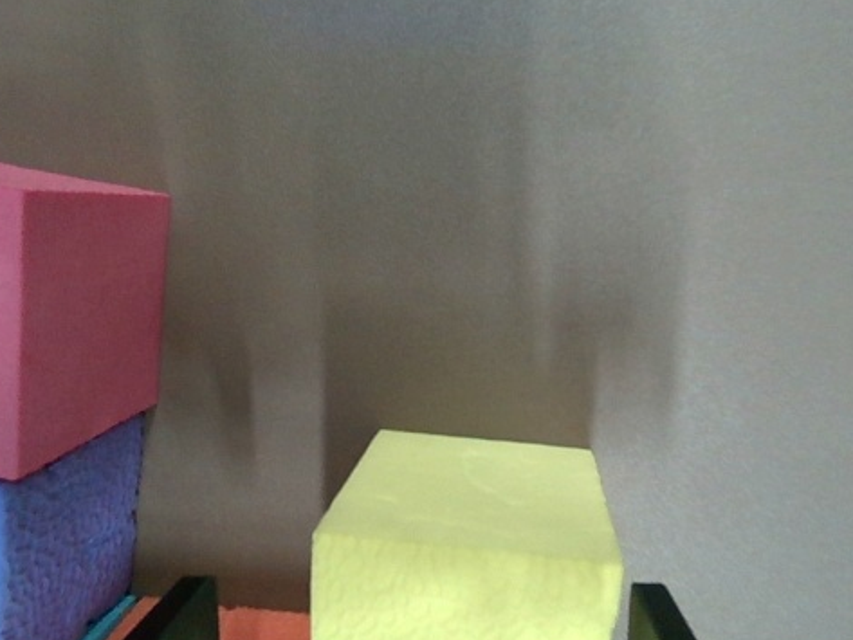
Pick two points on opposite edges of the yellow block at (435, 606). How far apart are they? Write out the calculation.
Actual span: about 5.7 cm
Endpoints: (313, 604), (618, 609)
Span in pixels = sqrt((618 - 313)^2 + (609 - 604)^2) = 305 px
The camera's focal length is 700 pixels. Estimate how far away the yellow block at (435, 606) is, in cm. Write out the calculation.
Distance from the camera = focal length * actual span / span in pixels = 700 * 5.7 / 305 = 13.1 cm
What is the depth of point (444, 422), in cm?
19.4
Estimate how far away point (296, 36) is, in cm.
17.5
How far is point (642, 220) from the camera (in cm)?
18.0
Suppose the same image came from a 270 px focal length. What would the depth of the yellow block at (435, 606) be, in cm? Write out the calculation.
Distance from the camera = focal length * actual span / span in pixels = 270 * 5.7 / 305 = 5.0 cm
